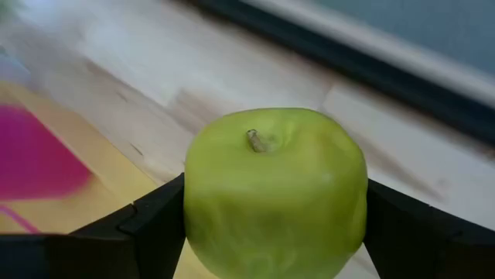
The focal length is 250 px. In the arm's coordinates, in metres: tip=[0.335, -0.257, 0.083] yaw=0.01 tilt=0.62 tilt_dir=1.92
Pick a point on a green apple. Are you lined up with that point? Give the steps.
Green apple: pixel (274, 194)
Going straight down, the gripper lands at: (271, 182)
Offset right in the picture ≈ 0.005 m
Offset up in the picture ≈ -0.005 m
Picture right, in the arm's axes = (cos(yaw), sin(yaw)) = (cos(0.01), sin(0.01)) = (1.000, 0.010)
Picture up, in the arm's axes = (-sin(yaw), cos(yaw)) = (-0.010, 1.000)
Move = offset right × picture right + offset up × picture up = 0.005 × (1.000, 0.010) + (-0.005) × (-0.010, 1.000) = (0.005, -0.005) m
Target = tip + move = (0.335, -0.257) + (0.005, -0.005) = (0.340, -0.262) m
Distance to move = √(0.005² + (-0.005)²) = 0.007 m
Lined up (within 0.02 m)? 0.007 < 0.02, so yes
